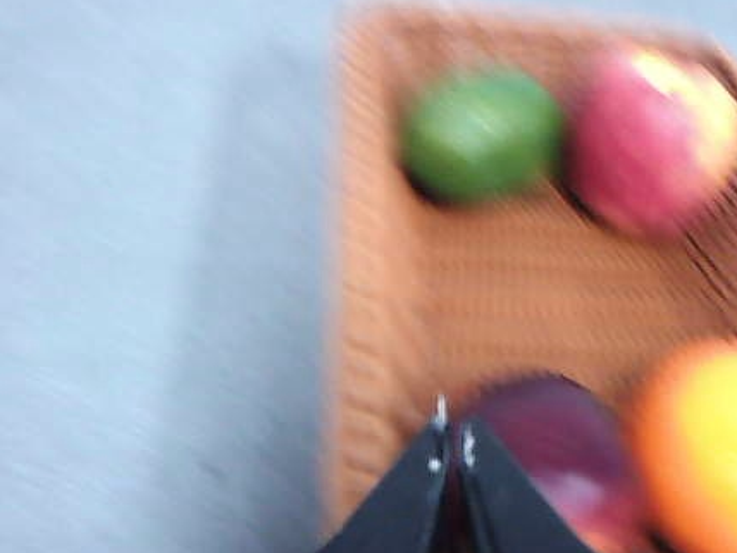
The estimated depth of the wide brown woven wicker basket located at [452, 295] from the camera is 33 cm.
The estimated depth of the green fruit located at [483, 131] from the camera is 32 cm.
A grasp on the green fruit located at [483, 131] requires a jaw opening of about 7 cm.
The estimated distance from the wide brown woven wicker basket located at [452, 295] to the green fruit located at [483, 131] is 7 cm.
